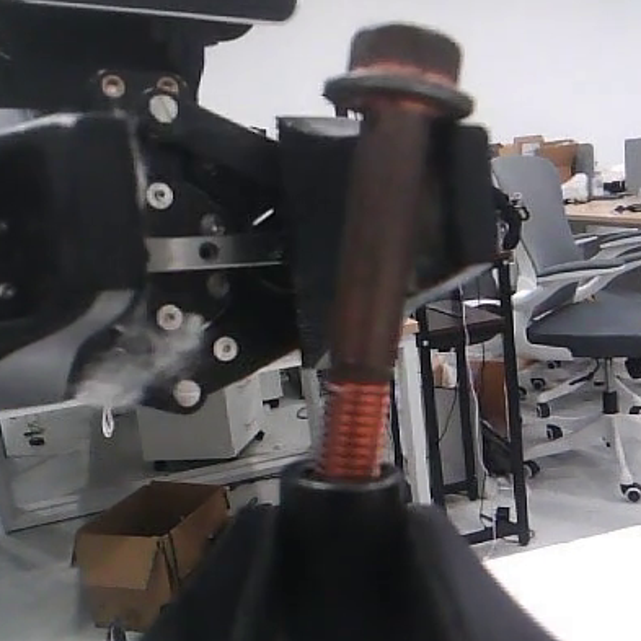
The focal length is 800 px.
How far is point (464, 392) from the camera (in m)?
2.468
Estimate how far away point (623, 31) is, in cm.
435.1
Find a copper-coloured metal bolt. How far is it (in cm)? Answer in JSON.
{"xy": [377, 266], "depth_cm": 10.2}
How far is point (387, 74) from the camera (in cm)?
10.2
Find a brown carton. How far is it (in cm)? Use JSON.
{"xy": [152, 545], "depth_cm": 194.7}
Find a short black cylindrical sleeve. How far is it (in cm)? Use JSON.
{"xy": [340, 594], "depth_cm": 10.5}
